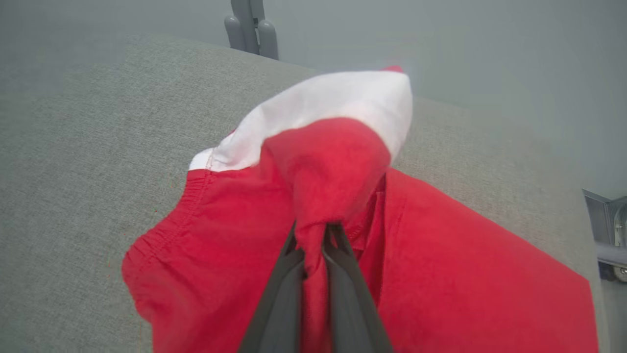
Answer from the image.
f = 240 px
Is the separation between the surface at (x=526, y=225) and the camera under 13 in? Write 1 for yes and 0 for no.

1

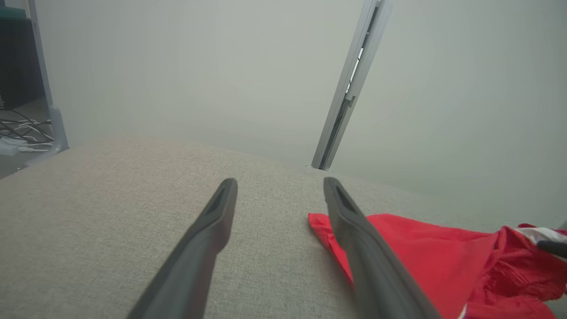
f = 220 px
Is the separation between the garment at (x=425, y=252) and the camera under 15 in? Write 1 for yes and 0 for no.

1

